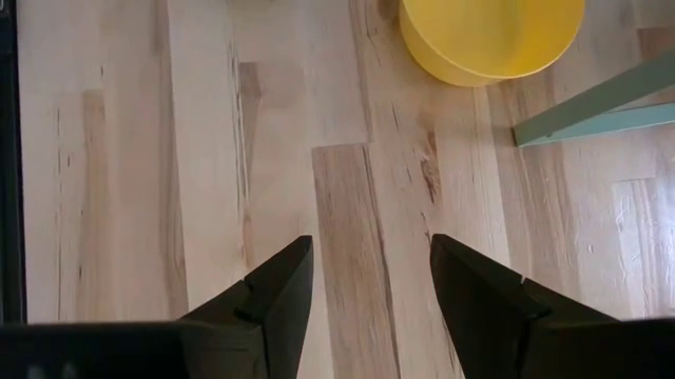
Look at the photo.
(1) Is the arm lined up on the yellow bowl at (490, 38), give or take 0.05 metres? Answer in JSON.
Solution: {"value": false}
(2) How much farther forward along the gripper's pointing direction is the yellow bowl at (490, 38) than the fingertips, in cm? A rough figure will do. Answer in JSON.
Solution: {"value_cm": 18}
